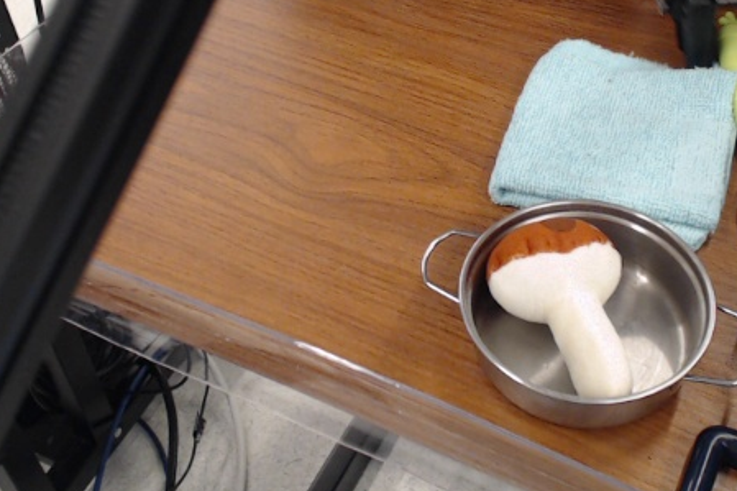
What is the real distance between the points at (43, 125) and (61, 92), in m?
0.007
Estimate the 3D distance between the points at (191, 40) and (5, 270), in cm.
5.5
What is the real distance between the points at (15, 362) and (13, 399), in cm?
0.9
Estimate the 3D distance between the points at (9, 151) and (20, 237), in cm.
1.7
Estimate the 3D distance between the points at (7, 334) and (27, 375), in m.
0.013
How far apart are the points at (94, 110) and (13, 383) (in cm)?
5.8
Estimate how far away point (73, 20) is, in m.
0.184
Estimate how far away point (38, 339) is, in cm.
19.6
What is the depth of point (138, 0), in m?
0.180
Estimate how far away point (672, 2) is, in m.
0.494
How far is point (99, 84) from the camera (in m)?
0.181
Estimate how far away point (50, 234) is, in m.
0.187
